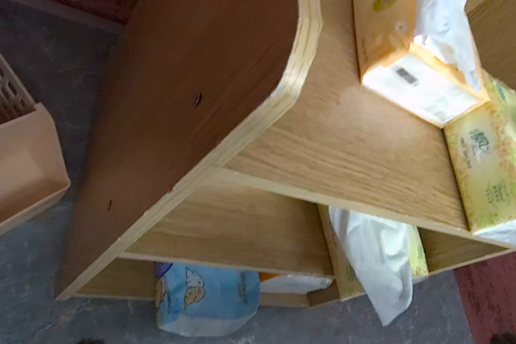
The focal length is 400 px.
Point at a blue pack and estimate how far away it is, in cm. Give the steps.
Location: (204, 299)
Edge pixels: (154, 299), (260, 303)
Apparent size = sqrt((260 - 154)^2 + (303 - 299)^2) = 106 px
True size: about 11.4 cm
Depth = focal length * true size / apparent size = 400 * 11.4 / 106 = 43.0 cm
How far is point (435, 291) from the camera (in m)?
0.771
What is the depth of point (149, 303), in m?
0.447
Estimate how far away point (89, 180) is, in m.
0.400
